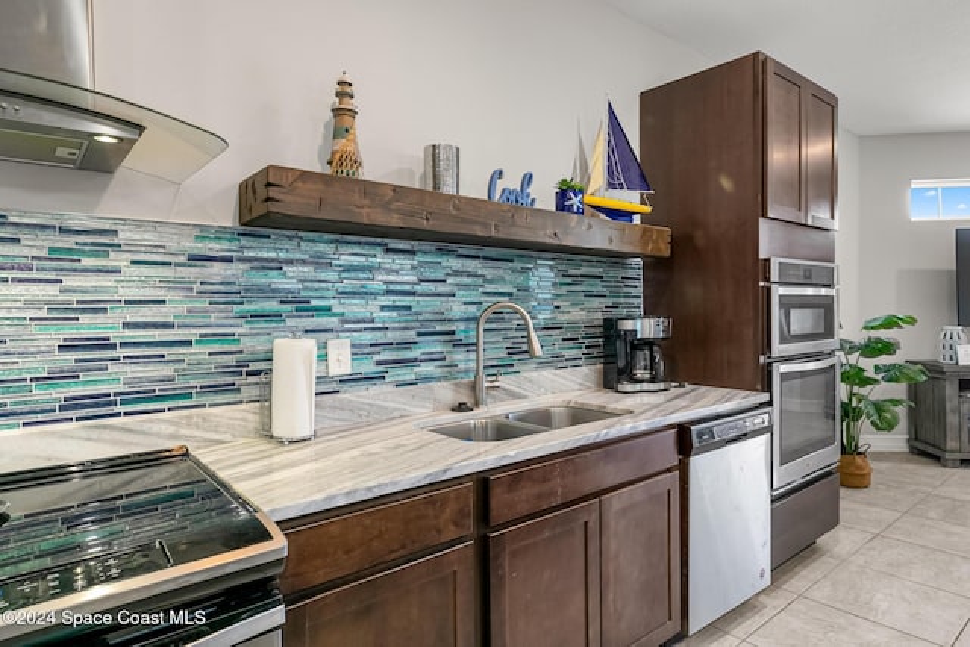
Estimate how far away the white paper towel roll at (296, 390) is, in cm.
155.7
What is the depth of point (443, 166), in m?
1.917
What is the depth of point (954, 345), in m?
4.473
